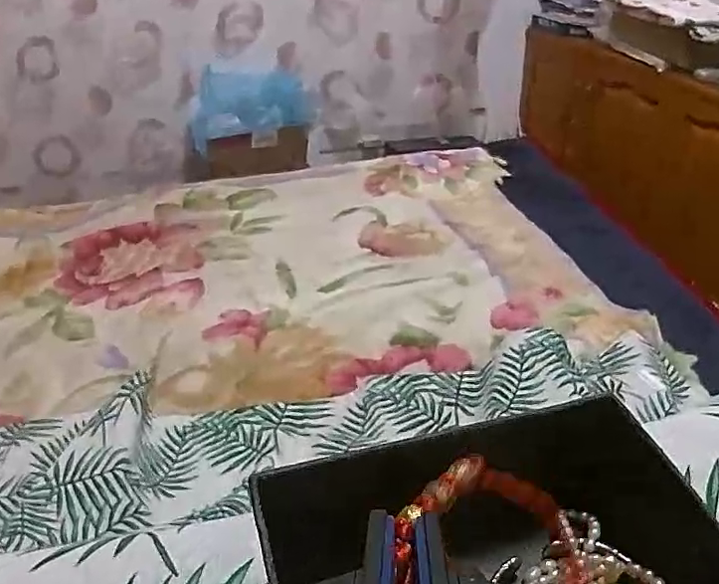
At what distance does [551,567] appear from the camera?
7.24 inches

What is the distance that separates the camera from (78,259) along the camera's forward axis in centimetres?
100.6

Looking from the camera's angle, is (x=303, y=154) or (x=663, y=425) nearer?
(x=663, y=425)

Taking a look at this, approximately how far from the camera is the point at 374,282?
92.6cm

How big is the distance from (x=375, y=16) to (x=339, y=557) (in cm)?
193.6

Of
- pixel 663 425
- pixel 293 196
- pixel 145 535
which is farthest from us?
pixel 293 196

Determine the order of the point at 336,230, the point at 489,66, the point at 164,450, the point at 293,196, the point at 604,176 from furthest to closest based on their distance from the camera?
the point at 489,66, the point at 604,176, the point at 293,196, the point at 336,230, the point at 164,450

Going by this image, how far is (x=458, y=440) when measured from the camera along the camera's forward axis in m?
0.18

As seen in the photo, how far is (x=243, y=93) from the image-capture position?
182.4 centimetres

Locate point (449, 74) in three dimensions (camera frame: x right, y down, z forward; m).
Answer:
(0.292, -0.753, 1.994)

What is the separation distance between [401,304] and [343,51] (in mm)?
1310

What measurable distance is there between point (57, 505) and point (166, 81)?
1.58m

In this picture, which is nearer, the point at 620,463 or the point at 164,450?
the point at 620,463

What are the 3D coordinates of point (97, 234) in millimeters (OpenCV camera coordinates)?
(-489, -119, 1074)

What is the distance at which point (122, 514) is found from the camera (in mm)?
488

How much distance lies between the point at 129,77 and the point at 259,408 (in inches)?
57.52

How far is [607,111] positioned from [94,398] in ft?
5.35

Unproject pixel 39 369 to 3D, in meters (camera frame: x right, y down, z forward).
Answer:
(-0.433, 0.091, 0.741)

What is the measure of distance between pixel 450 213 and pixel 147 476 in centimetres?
76.6

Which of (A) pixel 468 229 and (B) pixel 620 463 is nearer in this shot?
(B) pixel 620 463

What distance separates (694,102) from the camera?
1.37m

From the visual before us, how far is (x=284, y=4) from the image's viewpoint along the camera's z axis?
177.9cm

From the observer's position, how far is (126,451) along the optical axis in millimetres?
542
